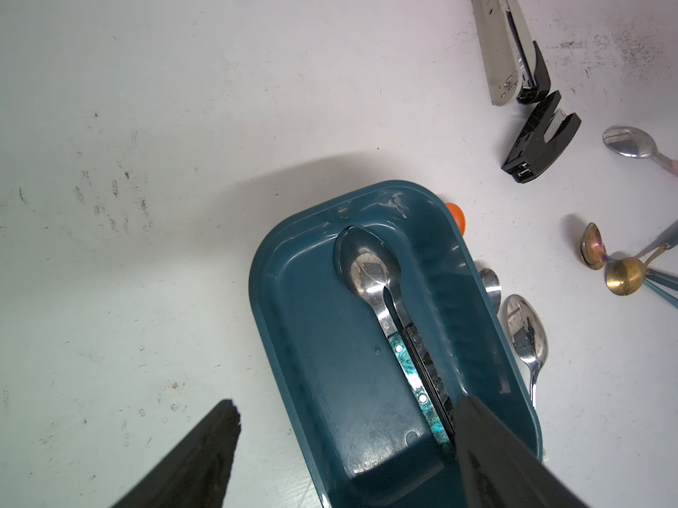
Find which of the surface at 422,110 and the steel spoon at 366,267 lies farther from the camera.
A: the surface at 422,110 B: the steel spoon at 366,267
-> A
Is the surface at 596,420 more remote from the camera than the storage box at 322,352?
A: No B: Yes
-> B
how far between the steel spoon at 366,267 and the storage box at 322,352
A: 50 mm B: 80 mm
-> B
